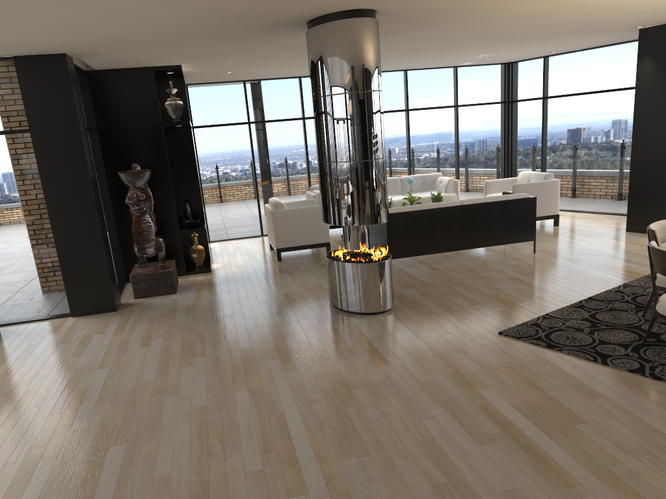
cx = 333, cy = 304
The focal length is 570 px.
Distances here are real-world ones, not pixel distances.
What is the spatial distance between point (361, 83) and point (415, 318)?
2.18 meters

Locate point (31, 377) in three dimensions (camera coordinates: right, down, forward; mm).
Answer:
(-2524, 615, 4808)

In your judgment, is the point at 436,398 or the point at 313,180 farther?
the point at 313,180

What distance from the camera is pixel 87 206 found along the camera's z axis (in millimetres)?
6199

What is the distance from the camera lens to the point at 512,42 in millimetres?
7951

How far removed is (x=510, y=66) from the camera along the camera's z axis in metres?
10.8

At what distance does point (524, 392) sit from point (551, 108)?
823 centimetres

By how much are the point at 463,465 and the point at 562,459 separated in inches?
20.6

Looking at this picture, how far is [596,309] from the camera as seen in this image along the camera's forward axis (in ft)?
17.2

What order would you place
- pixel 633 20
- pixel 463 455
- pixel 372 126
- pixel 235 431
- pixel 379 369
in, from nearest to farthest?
pixel 463 455
pixel 235 431
pixel 379 369
pixel 372 126
pixel 633 20

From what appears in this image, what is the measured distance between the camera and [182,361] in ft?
16.0

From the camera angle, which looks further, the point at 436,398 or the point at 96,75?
the point at 96,75

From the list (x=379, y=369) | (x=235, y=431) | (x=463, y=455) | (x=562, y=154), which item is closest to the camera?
(x=463, y=455)

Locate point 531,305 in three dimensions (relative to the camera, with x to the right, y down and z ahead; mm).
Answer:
(1917, 12, 5541)

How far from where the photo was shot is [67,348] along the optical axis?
17.9 feet

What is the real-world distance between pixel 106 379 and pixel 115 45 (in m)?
3.28

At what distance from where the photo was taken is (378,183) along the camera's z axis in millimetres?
5308

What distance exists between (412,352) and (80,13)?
3569mm

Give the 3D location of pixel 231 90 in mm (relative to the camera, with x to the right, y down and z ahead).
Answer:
(-1771, -3723, 9987)

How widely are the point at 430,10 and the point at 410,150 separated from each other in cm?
573

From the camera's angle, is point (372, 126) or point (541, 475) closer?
point (541, 475)

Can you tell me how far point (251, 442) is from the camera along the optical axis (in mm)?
3483

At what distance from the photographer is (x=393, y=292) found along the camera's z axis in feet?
19.1
